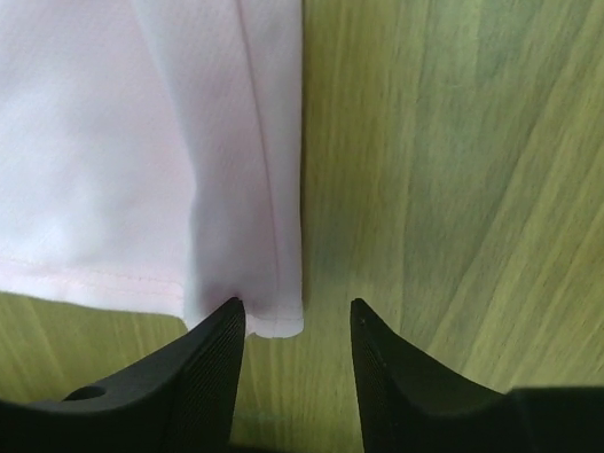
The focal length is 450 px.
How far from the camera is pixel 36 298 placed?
179 millimetres

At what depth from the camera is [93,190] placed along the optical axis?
0.484ft

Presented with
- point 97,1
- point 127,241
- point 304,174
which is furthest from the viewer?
point 127,241

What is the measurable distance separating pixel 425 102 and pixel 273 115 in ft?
0.14

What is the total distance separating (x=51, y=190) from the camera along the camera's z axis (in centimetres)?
14.9

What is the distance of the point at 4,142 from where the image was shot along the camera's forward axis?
0.14 metres

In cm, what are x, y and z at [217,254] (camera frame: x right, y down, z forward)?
(-2.9, 0.9, 15.3)

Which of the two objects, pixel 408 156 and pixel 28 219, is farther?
pixel 28 219

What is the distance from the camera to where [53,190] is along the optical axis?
148mm

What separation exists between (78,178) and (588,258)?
16.9 cm

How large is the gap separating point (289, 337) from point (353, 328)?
0.06 metres

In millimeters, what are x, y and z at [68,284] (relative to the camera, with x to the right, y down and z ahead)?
(-89, 22, 172)

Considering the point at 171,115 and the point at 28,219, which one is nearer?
the point at 171,115

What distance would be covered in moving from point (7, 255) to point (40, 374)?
2.83 inches

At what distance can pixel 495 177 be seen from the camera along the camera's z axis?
5.21 inches

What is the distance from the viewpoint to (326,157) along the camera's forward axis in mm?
134

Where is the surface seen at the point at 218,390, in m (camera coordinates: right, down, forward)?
(-0.019, 0.038, 0.101)

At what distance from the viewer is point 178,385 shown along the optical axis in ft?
0.25

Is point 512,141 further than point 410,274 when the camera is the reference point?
No

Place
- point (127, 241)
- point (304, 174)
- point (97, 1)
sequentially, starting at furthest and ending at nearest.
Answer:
point (127, 241) → point (304, 174) → point (97, 1)

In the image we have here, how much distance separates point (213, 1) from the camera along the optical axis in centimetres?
11.1

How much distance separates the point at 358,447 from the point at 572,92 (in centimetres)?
18.5

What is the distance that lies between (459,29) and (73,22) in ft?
0.32
